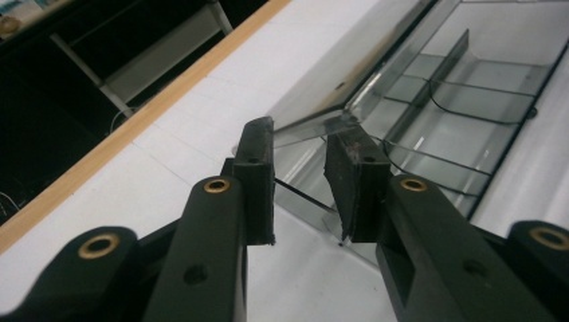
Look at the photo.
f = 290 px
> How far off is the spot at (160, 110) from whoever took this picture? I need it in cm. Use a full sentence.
The camera sees the spot at (160, 110) at a depth of 39.5 cm.
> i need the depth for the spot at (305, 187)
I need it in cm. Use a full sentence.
In this image, the depth of the spot at (305, 187) is roughly 20.4 cm.
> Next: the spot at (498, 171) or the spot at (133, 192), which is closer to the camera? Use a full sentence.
In the comparison between the spot at (498, 171) and the spot at (133, 192), the closer to the camera is the spot at (498, 171).
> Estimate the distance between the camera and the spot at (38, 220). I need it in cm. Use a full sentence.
The z-distance from the camera to the spot at (38, 220) is 32.8 cm.
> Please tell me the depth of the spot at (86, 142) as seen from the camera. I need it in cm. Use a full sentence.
From the lens, the spot at (86, 142) is about 142.9 cm away.
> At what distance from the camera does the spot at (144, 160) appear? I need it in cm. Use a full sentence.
From the viewpoint of this photo, the spot at (144, 160) is 29.9 cm away.
